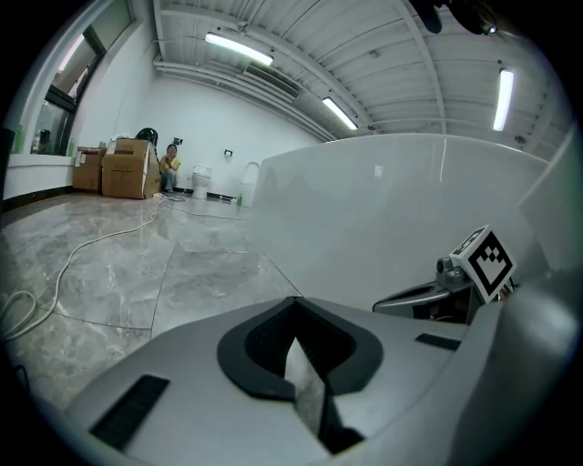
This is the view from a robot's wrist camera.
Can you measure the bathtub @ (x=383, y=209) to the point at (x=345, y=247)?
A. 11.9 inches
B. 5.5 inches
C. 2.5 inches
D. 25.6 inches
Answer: B.
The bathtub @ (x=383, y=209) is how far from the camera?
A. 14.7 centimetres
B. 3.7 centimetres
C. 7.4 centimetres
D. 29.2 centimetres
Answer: D.
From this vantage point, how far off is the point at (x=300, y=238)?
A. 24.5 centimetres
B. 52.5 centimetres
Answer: B.
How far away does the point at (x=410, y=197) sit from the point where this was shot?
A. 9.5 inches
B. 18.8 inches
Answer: A.
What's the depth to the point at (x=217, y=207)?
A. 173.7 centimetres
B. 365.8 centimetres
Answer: A.
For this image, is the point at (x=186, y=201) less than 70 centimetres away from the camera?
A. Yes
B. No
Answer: B.
